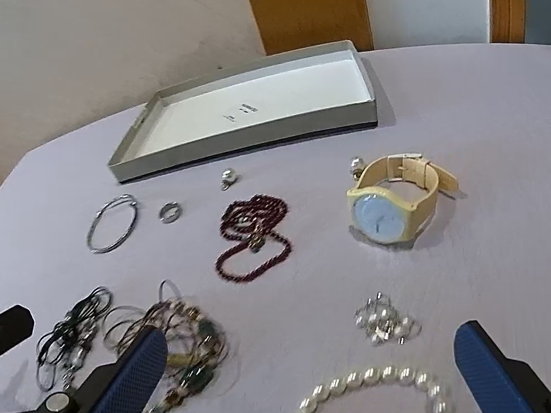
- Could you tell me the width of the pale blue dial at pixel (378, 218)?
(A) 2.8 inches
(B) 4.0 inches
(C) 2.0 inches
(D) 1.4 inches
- (D) 1.4 inches
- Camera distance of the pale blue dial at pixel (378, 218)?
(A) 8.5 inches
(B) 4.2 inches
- (A) 8.5 inches
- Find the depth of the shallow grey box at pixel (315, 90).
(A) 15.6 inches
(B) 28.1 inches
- (A) 15.6 inches
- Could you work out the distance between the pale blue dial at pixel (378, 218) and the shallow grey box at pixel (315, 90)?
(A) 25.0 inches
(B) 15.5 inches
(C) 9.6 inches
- (C) 9.6 inches
